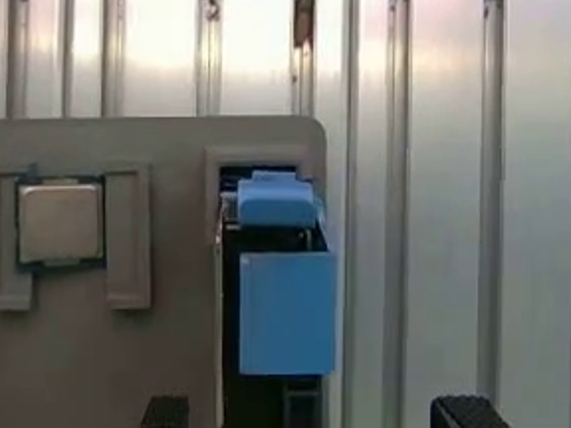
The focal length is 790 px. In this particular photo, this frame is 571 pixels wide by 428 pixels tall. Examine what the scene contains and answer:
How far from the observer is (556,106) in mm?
333

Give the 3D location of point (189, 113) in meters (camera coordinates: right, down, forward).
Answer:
(-0.040, -0.042, 0.325)

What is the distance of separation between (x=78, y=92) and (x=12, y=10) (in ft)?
0.15

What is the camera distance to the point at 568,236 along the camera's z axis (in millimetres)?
338

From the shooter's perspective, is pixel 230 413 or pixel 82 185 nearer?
pixel 230 413

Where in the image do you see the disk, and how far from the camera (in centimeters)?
(282, 306), 17.3 centimeters

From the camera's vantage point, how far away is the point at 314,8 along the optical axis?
1.067 feet

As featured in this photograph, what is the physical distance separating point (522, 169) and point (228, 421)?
0.664 ft

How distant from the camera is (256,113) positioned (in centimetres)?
32.7

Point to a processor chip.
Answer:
(60,220)

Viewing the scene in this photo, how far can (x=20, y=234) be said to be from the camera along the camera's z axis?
0.31 m

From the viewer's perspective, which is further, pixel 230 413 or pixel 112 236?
pixel 112 236

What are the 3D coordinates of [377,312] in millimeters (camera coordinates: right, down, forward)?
(38, 40, 337)

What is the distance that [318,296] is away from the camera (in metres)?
0.17

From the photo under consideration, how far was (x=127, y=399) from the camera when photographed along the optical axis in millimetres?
327

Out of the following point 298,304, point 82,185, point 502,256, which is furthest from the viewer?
point 502,256

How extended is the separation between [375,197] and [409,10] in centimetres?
8.0

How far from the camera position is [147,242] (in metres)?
0.31

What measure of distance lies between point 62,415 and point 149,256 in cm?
7.4
